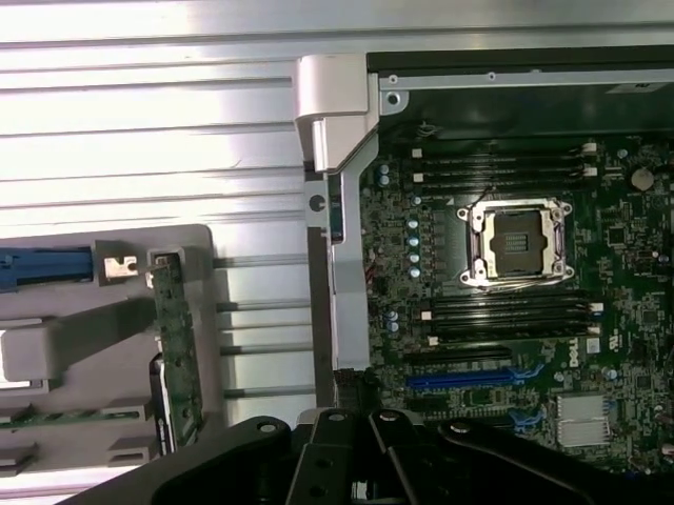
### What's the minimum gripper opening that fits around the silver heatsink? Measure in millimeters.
45

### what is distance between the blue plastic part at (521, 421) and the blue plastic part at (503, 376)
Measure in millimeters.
43

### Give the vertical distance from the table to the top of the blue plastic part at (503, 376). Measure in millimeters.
30

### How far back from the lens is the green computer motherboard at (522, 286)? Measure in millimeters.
359

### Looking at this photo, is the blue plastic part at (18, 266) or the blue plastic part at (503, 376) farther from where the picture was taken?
blue plastic part at (503, 376)

